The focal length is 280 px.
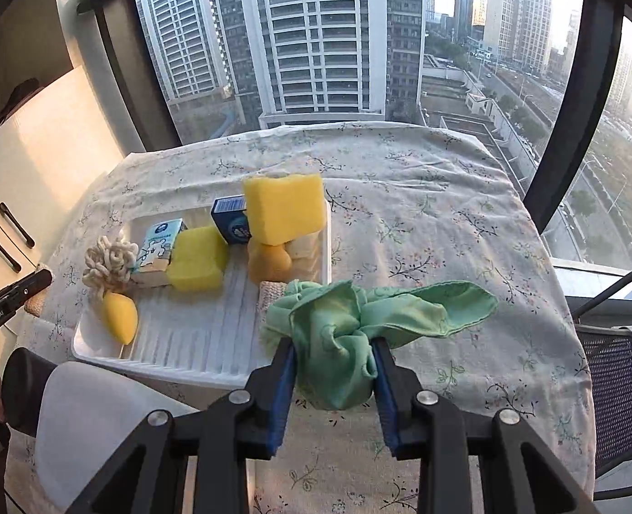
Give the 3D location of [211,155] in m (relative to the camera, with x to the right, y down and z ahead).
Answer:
(-0.181, -0.176, 0.438)

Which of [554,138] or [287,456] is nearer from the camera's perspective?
[287,456]

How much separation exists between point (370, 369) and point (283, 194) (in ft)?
0.52

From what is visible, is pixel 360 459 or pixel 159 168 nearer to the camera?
pixel 360 459

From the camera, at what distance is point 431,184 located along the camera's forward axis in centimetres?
33.0

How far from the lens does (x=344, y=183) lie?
340 mm

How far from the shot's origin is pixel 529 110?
0.51 metres

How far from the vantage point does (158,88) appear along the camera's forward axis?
594mm

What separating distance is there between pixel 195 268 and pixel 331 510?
239mm

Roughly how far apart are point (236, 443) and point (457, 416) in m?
0.06

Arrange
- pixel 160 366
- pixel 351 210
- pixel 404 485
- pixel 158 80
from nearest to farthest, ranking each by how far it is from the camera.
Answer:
pixel 404 485 < pixel 160 366 < pixel 351 210 < pixel 158 80

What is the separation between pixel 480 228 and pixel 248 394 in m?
0.30

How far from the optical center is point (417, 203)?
0.31 m

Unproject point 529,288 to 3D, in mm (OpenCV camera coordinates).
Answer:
(215, 28, 221)

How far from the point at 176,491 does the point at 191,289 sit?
0.23 m

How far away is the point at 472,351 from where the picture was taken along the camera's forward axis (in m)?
0.20

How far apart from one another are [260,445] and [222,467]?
0.050 ft

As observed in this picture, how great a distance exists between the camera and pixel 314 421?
181 millimetres

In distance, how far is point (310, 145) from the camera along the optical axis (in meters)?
0.41

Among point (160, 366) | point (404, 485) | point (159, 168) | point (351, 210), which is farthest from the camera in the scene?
point (159, 168)

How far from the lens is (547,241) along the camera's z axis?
2.872 feet

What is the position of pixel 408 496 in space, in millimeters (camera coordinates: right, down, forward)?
(63, 169, 135)

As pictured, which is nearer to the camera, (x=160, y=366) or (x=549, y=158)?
(x=160, y=366)
